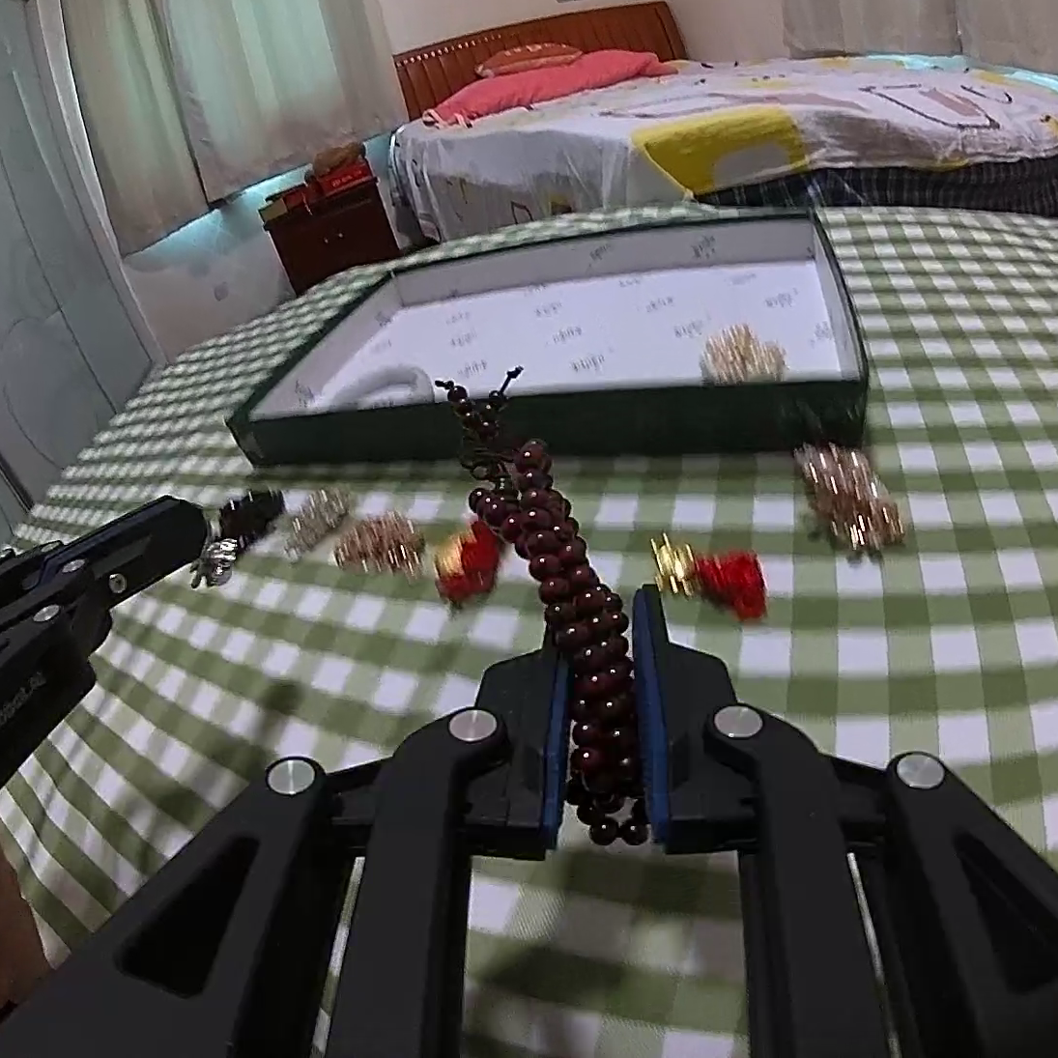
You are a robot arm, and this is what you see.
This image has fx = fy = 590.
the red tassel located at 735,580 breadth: 0.8 in
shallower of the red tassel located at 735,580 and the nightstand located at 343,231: the red tassel
